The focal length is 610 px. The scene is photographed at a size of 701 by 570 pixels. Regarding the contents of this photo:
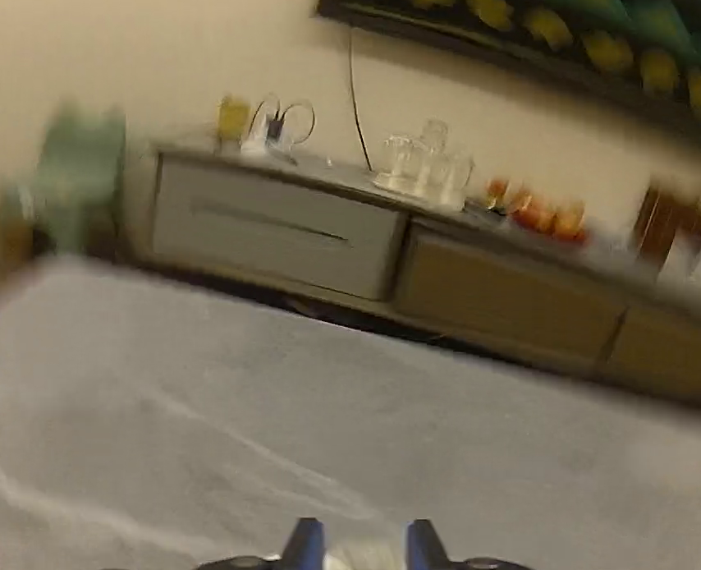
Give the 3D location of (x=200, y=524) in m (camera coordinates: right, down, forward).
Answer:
(-0.082, 0.127, 0.308)

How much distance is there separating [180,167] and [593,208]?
3.989ft

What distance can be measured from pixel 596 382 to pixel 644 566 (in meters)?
1.304

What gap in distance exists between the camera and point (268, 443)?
0.399 meters

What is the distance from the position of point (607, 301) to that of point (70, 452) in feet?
4.766

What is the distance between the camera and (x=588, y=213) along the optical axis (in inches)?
71.77

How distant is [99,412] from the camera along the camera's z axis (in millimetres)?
374

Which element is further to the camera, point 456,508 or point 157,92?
point 157,92

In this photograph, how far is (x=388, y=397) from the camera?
50.8 cm

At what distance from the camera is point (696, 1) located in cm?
145.3

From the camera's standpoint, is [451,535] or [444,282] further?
[444,282]

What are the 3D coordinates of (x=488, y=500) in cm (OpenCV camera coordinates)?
(9.9, 15.1, 41.1)

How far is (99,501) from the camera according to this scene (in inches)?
11.82

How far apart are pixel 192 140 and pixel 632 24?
1.237m

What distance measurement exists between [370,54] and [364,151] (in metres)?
0.288

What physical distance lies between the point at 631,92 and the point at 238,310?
4.779ft

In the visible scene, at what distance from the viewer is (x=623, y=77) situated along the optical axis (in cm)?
155.7

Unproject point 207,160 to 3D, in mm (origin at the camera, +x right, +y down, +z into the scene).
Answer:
(-346, -311, 1460)

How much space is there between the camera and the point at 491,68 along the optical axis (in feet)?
5.552

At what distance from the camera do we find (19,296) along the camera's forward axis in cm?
48.7

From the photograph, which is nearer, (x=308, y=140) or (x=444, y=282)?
(x=444, y=282)

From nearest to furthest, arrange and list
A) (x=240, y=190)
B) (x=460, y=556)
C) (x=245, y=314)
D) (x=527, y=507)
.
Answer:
1. (x=460, y=556)
2. (x=527, y=507)
3. (x=245, y=314)
4. (x=240, y=190)

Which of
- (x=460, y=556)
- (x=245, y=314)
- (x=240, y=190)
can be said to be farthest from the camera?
(x=240, y=190)
